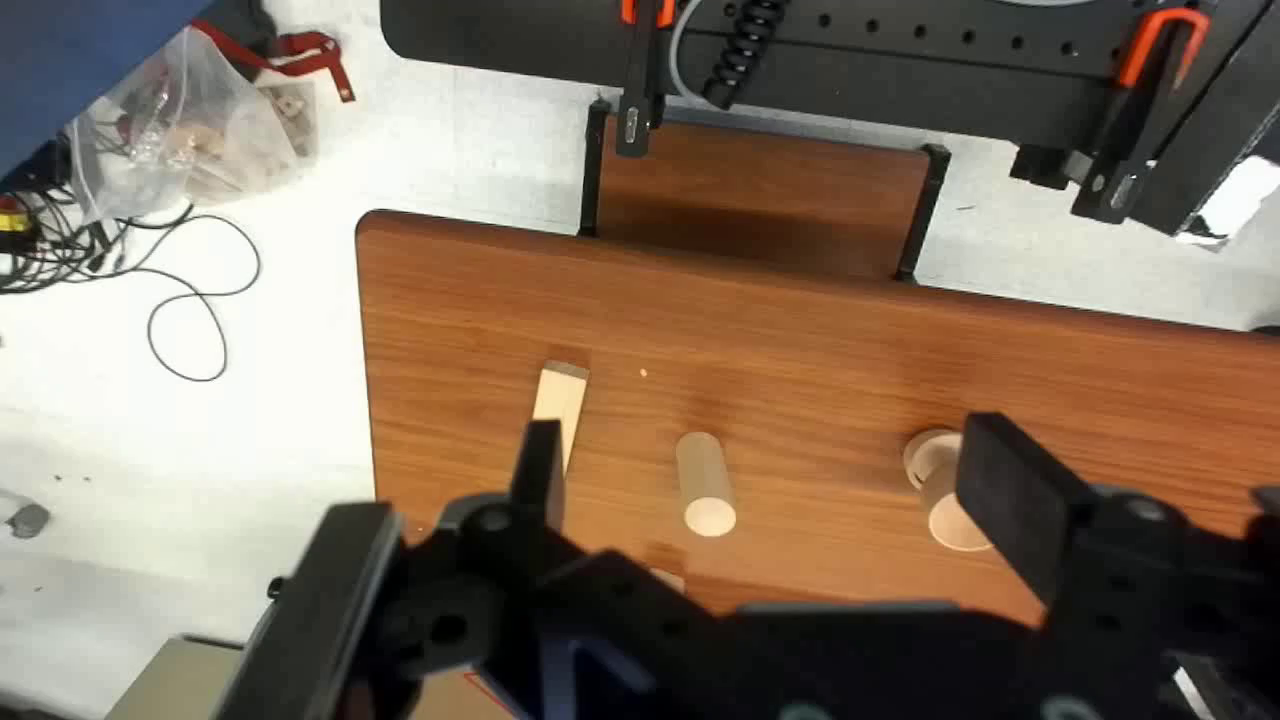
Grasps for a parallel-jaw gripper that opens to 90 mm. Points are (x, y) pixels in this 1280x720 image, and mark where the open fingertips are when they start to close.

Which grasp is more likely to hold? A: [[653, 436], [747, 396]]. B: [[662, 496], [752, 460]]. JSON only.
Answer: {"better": "B", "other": "misses"}

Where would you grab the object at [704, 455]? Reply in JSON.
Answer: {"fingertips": [[663, 478], [751, 486]]}

